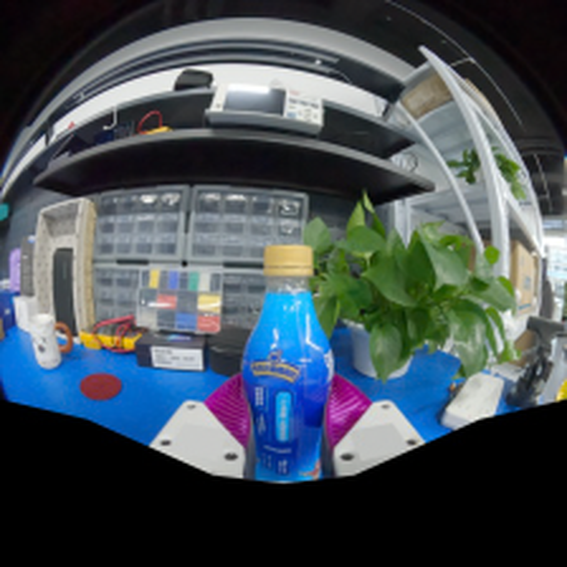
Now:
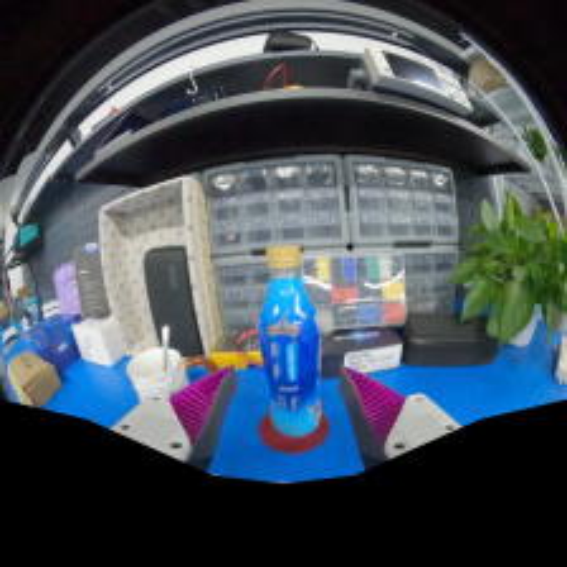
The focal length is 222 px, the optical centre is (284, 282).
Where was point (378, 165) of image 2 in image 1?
[222, 193]
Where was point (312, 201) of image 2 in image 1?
[161, 223]
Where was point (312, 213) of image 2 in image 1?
[159, 233]
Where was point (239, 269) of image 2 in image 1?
[107, 273]
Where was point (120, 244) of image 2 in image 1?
[47, 240]
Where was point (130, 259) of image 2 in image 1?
[50, 254]
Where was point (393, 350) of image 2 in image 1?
[194, 353]
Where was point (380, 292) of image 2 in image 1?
[196, 303]
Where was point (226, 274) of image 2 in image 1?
[100, 276]
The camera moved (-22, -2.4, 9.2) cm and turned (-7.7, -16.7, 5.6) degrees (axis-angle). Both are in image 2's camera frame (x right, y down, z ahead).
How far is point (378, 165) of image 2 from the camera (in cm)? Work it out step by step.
Same point in image 1: (222, 193)
Lens distortion: too large to triangulate
Depth by eye ~ 36.7 cm
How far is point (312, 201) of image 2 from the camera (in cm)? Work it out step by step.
Same point in image 1: (161, 223)
Lens distortion: too large to triangulate
Depth by eye ~ 40.0 cm
